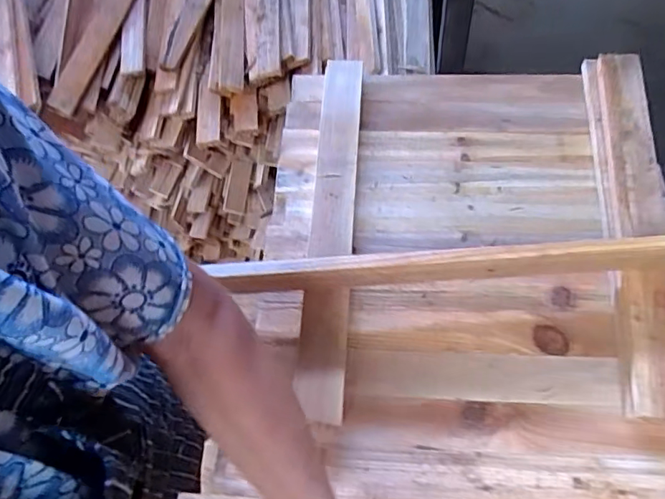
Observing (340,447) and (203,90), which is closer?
(340,447)

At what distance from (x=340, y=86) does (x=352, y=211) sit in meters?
0.208

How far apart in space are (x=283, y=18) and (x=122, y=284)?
3.255ft

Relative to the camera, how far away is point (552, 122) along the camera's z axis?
2.291ft

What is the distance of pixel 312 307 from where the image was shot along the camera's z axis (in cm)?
58.4

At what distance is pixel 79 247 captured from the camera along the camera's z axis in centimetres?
27.4

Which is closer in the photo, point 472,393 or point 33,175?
point 33,175

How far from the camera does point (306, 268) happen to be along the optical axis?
0.544 metres

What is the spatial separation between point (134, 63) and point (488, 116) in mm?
822

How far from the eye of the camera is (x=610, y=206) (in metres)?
0.621

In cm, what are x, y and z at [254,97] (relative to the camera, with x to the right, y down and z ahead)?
(-16.8, -32.6, 110.6)

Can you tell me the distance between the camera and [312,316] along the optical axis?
585 mm

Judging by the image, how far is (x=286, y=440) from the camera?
1.208 ft

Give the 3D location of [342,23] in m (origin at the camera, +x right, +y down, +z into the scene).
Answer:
(0.024, -0.524, 1.199)

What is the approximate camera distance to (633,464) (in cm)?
51.0

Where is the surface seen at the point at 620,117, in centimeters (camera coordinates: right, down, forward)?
(36.7, -16.7, 65.8)

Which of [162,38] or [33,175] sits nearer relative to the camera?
[33,175]

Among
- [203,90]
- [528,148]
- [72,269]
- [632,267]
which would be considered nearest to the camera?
[72,269]

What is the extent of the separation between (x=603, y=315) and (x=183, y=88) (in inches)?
38.02

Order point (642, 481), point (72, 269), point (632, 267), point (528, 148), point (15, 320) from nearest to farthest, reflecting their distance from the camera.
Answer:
point (15, 320), point (72, 269), point (642, 481), point (632, 267), point (528, 148)

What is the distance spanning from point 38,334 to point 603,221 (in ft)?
1.973

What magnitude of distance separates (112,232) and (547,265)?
0.438 metres

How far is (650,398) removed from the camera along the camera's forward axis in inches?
20.10
